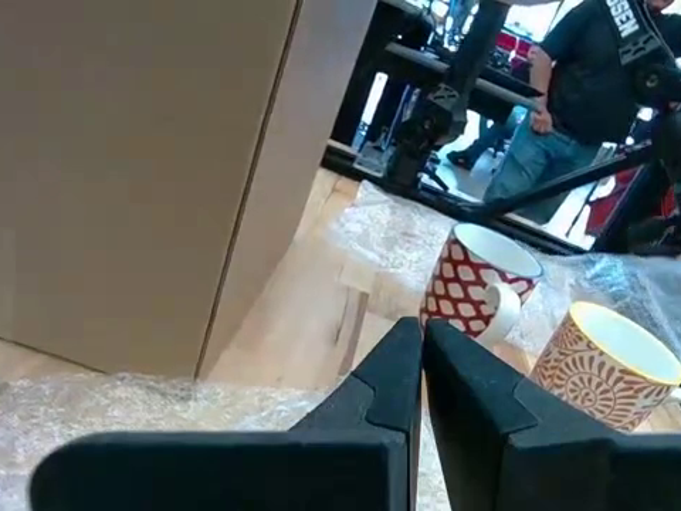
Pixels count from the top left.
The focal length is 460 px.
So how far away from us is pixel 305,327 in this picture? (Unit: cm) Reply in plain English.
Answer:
I'd estimate 36.2 cm.
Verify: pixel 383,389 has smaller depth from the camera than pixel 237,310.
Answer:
yes
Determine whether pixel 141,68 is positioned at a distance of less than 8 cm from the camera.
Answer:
no
